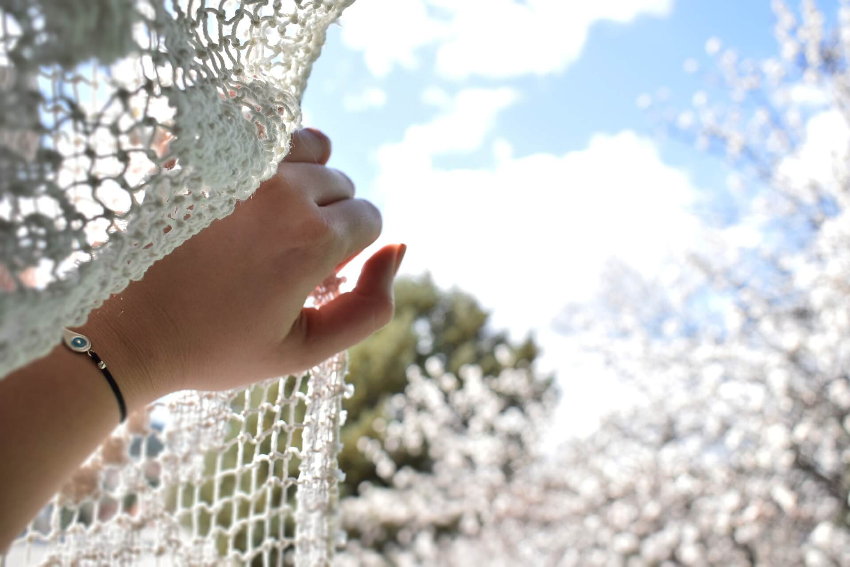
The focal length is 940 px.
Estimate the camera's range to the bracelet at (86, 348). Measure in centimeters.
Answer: Approximately 46.3 cm
